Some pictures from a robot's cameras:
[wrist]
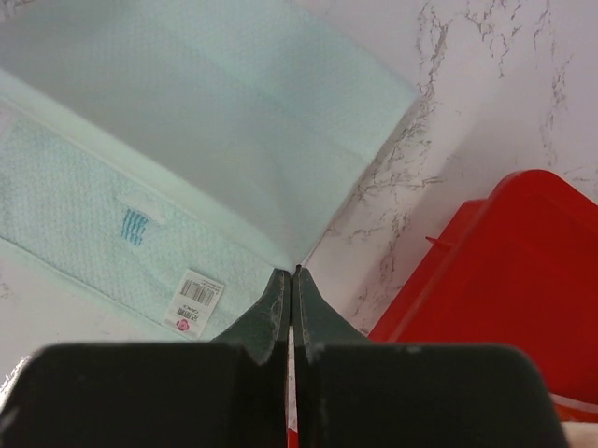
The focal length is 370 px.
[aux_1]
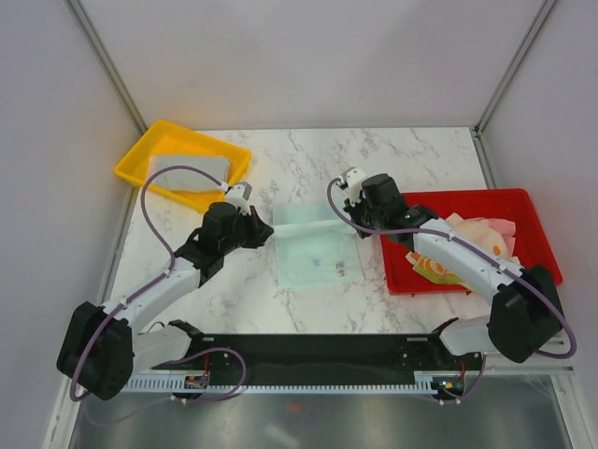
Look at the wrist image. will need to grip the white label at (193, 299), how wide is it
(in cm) 3.1 cm
